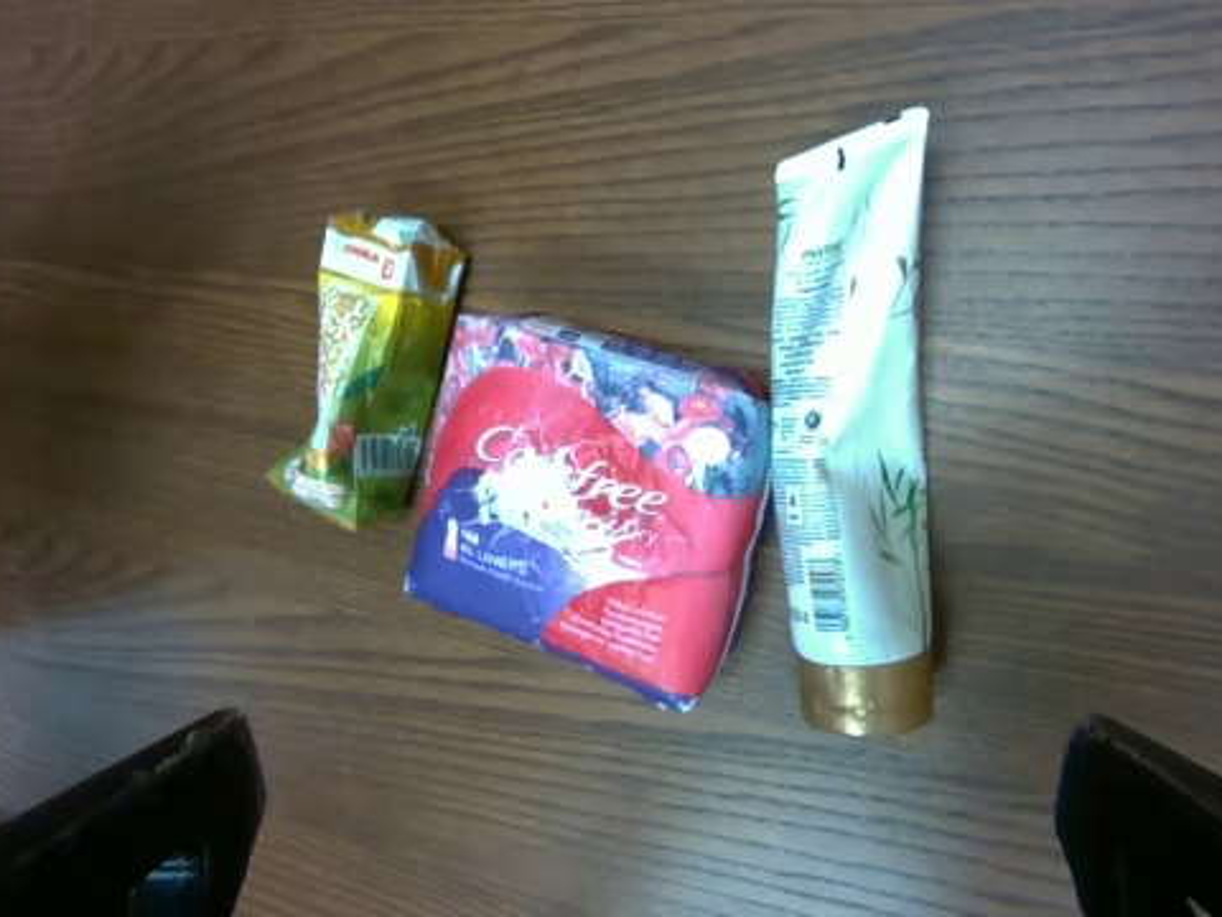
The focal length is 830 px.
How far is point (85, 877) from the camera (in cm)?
6.7
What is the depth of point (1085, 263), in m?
0.293
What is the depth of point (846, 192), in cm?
28.7
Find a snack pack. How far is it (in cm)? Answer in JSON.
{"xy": [367, 365], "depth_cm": 34.8}
